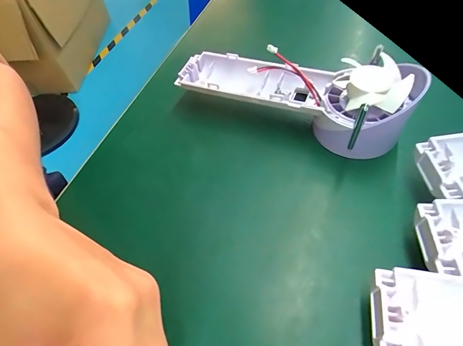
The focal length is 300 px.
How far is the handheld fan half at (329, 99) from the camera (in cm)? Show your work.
Opposite edges: (189, 57), (394, 146)
Physical size ≈ 17.0 cm
Apparent size = √((394 − 189)² + (146 − 57)²) = 223 px
Depth = focal length × physical size ÷ apparent size = 300 × 17.0 ÷ 223 = 22.9 cm
